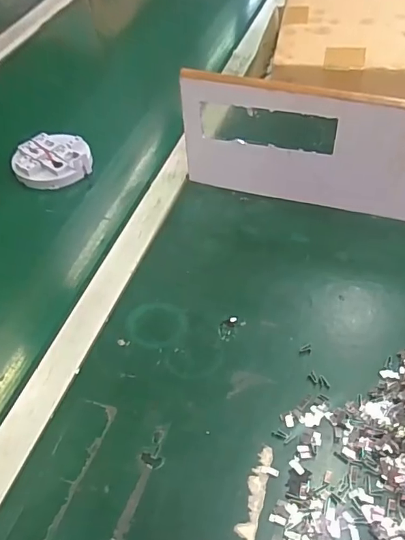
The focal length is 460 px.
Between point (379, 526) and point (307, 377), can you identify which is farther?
point (307, 377)

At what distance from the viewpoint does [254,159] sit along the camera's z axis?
596 millimetres

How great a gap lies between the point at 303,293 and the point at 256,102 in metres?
0.218

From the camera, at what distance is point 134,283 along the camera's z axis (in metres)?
0.519

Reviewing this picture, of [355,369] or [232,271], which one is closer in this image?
[355,369]

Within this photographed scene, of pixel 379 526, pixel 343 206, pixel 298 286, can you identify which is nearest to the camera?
pixel 379 526

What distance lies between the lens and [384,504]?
33.0 centimetres

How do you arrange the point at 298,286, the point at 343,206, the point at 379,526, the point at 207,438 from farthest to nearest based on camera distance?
the point at 343,206 > the point at 298,286 > the point at 207,438 > the point at 379,526

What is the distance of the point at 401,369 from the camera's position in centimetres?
41.4

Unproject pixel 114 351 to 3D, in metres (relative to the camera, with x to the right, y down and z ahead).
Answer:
(-0.086, 0.083, 0.457)

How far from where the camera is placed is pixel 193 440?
1.271 feet

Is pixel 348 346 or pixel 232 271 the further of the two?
pixel 232 271

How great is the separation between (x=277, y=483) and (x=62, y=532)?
17.5 centimetres

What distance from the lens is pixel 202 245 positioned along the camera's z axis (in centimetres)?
55.3

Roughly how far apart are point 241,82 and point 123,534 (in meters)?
0.464

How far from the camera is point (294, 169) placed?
1.914ft

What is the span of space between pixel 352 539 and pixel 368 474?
2.17 inches

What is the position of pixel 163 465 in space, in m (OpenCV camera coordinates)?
(-0.033, 0.167, 0.373)

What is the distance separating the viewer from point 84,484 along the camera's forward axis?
365 millimetres

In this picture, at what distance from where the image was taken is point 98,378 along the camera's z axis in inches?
17.11

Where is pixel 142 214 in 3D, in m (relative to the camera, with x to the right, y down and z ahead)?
(-0.071, -0.062, 0.595)

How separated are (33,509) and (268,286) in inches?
12.38

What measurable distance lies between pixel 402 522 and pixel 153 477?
204 mm
